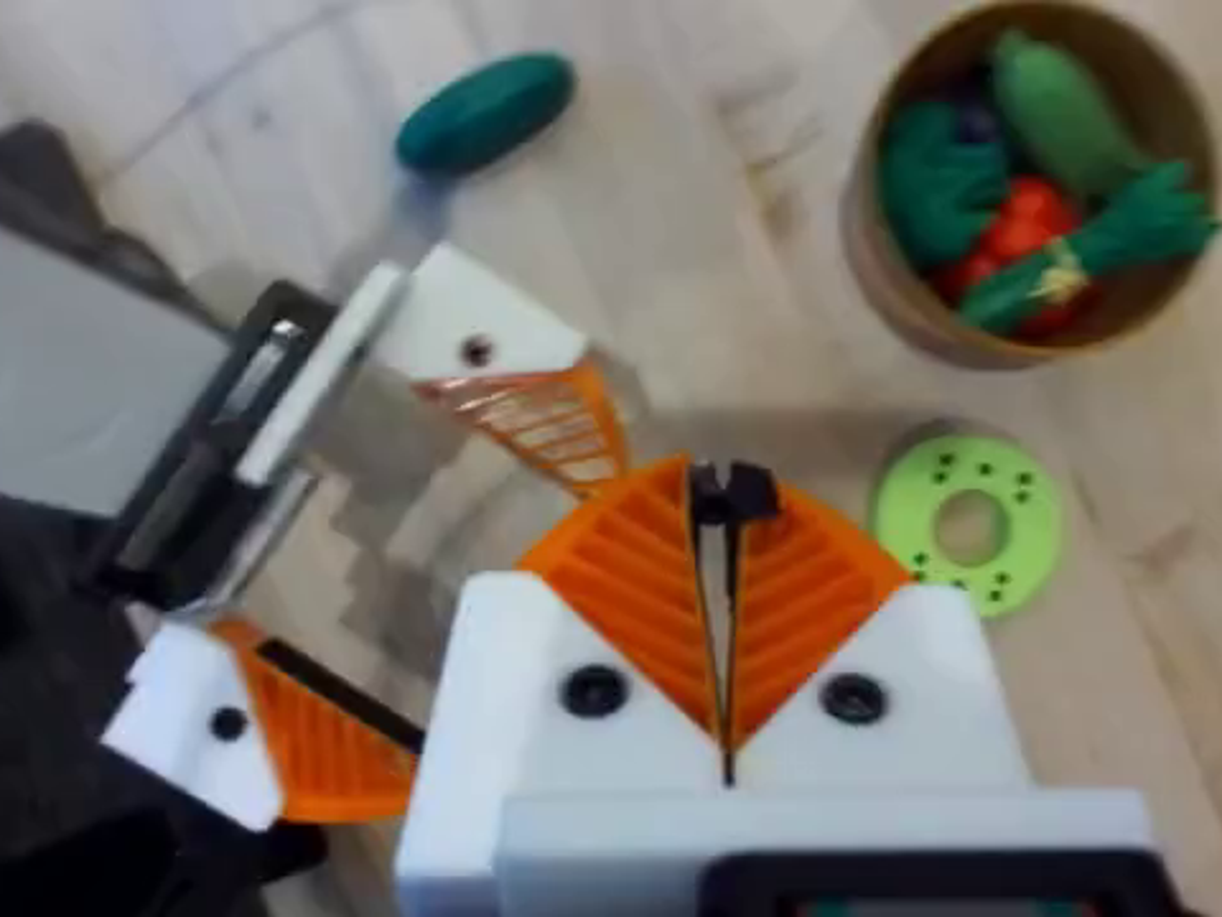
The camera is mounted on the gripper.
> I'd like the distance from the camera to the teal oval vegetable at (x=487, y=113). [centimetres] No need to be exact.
41 cm
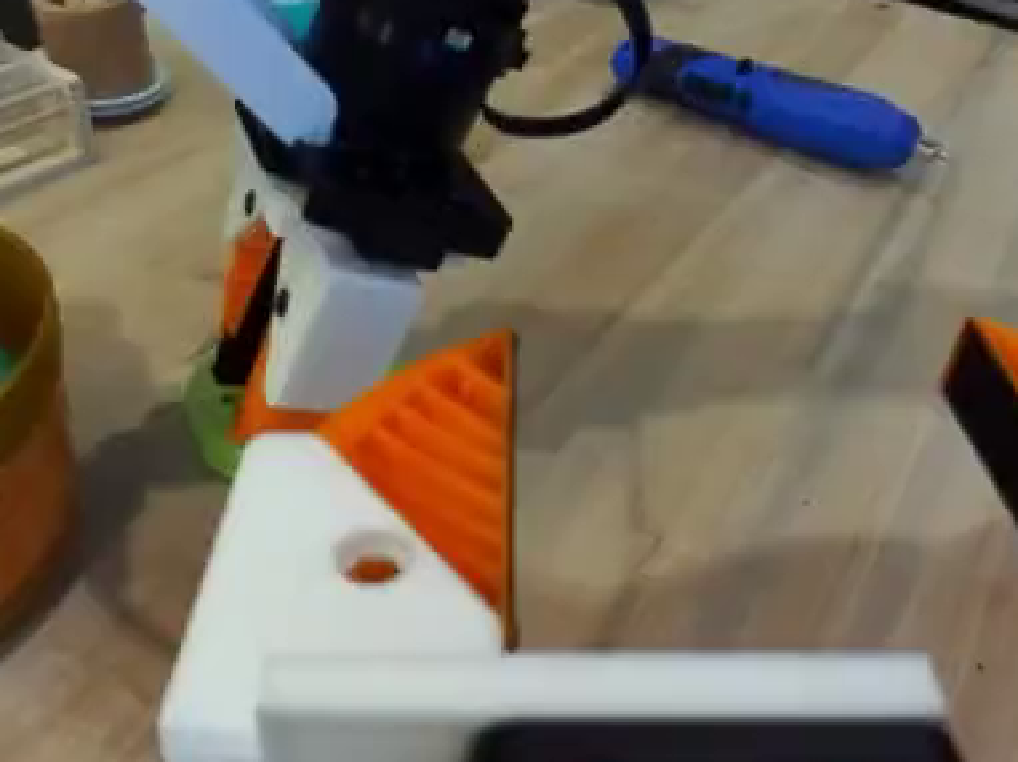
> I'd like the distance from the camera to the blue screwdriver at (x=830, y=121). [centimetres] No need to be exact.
60 cm
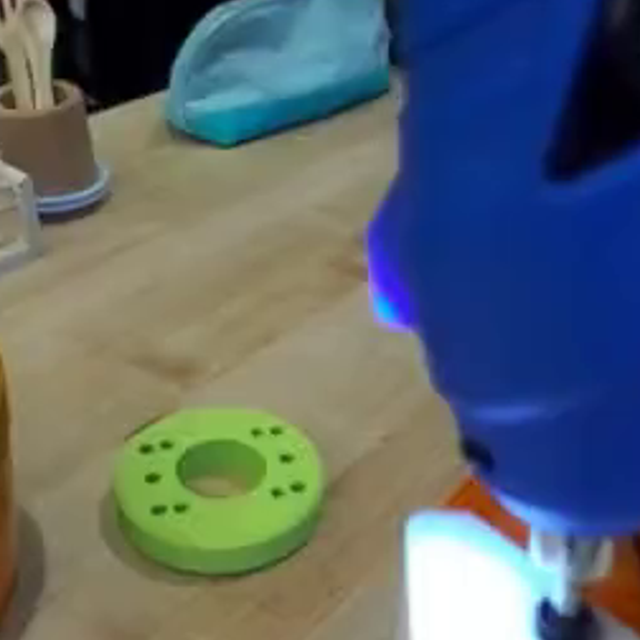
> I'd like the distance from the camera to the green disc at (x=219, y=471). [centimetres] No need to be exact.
41 cm
